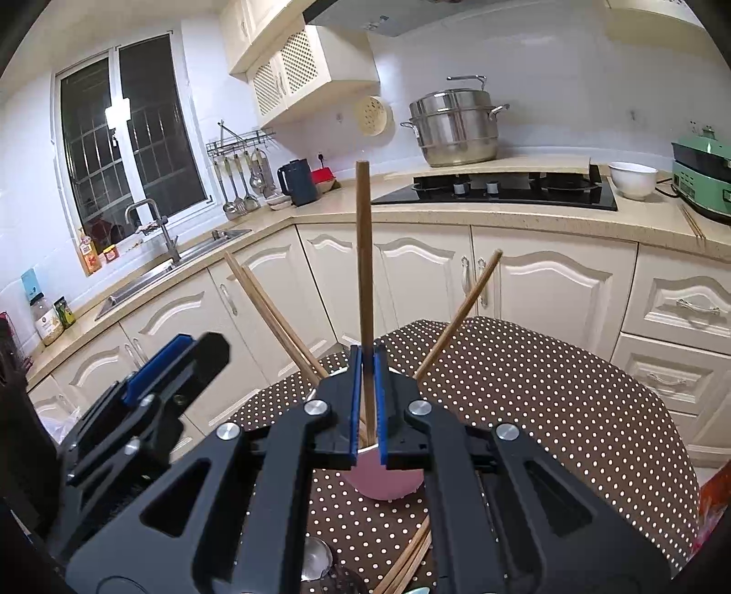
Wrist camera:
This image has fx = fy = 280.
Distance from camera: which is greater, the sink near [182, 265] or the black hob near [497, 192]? The sink.
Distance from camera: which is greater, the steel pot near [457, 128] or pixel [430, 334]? The steel pot near [457, 128].
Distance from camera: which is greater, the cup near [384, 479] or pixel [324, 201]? Pixel [324, 201].
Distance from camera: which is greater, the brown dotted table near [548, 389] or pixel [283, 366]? Pixel [283, 366].
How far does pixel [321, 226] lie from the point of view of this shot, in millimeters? 1076 mm.
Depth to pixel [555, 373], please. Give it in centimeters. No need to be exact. 26 cm.
